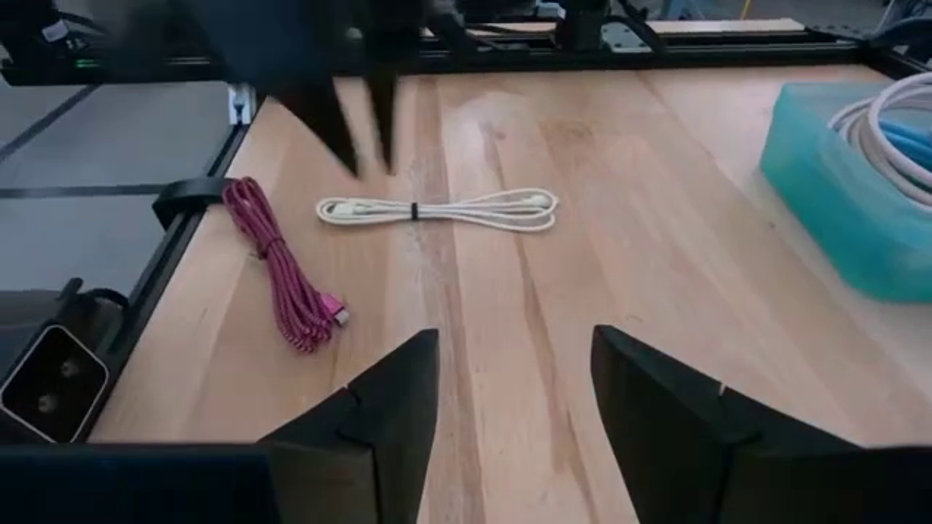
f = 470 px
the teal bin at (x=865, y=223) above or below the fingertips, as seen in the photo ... above
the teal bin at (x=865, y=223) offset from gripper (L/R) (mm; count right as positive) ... 238
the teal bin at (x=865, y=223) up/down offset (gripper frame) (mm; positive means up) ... -23
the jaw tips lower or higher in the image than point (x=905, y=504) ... higher
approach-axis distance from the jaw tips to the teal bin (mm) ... 187
